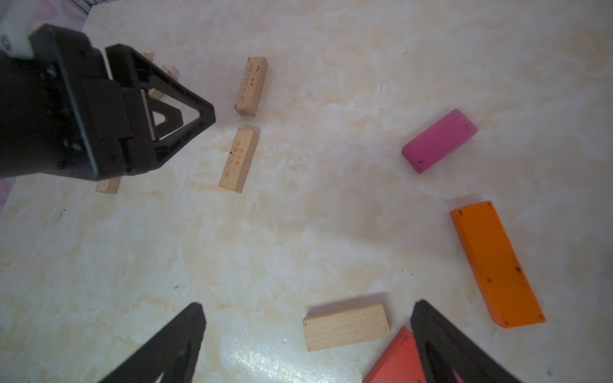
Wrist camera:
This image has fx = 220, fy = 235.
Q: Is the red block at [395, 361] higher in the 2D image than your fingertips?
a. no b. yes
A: a
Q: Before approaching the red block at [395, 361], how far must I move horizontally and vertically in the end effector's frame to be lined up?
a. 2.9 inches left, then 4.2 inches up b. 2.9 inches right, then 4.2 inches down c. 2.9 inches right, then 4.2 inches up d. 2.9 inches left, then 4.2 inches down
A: b
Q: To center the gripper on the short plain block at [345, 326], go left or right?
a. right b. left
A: a
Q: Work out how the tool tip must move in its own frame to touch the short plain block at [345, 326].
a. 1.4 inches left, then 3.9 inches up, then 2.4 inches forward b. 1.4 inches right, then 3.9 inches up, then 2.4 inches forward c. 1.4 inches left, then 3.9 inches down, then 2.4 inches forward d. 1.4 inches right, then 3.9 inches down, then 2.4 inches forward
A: d
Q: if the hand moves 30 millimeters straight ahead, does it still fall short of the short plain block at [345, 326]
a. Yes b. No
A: a
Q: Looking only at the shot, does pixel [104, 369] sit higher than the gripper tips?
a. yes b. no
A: b
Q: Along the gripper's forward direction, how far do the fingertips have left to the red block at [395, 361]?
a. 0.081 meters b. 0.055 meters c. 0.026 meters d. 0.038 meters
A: d
